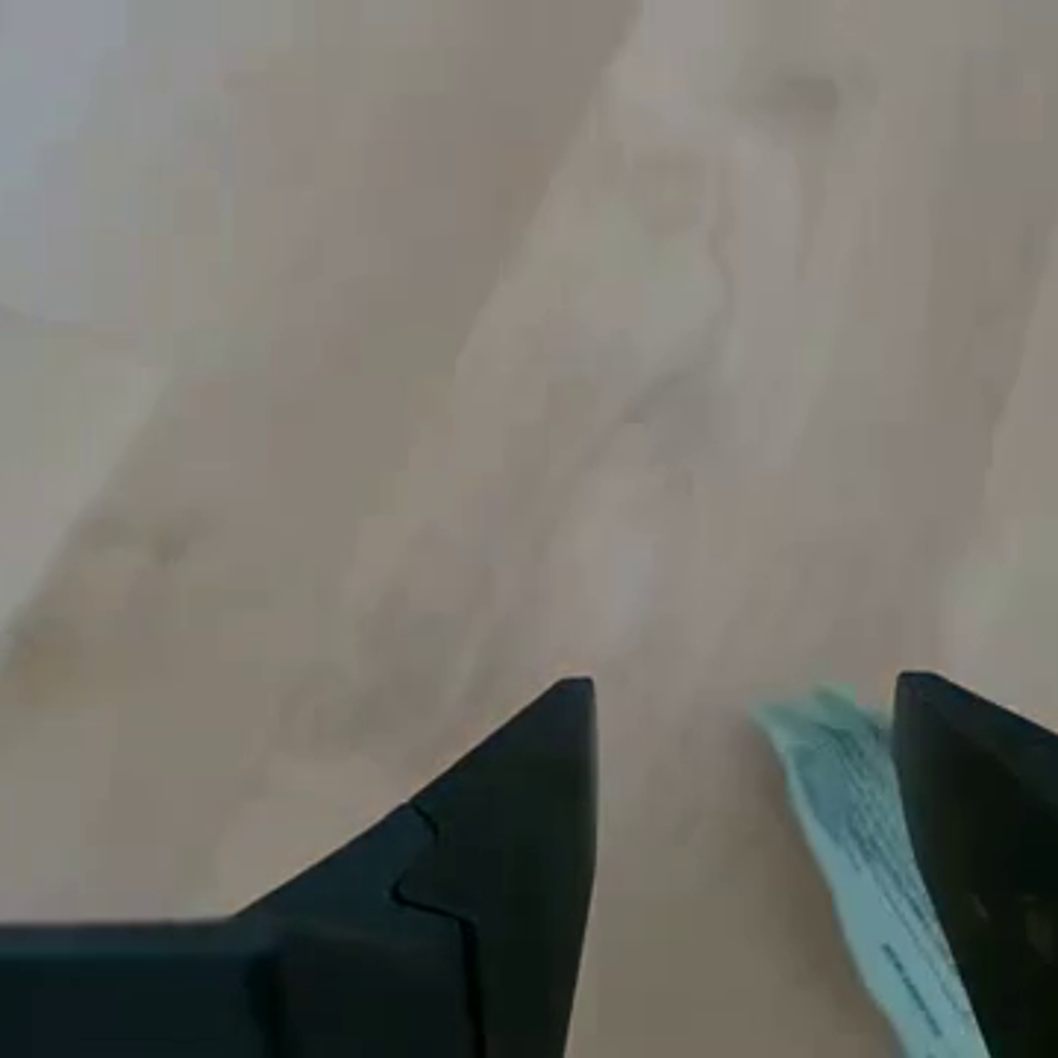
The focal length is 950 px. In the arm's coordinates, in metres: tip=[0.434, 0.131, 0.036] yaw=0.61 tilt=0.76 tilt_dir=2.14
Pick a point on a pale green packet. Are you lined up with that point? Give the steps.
Pale green packet: at (865, 856)
Going straight down, the gripper lands at: (708, 770)
Error right in the picture ≈ 0.022 m
Error up in the picture ≈ -0.013 m
Picture right, in the arm's axes = (cos(yaw), sin(yaw)) = (cos(0.61), sin(0.61)) = (0.820, 0.573)
Picture up, in the arm's axes = (-sin(yaw), cos(yaw)) = (-0.573, 0.820)
Move = error right × picture right + error up × picture up = 0.022 × (0.820, 0.573) + (-0.013) × (-0.573, 0.820) = (0.025, 0.002) m
Goal = tip + move = (0.434, 0.131) + (0.025, 0.002) = (0.459, 0.133) m
Distance to move = √(0.025² + 0.002²) = 0.025 m
Lined up (within 0.02 m)? 0.025 ≥ 0.02, so no
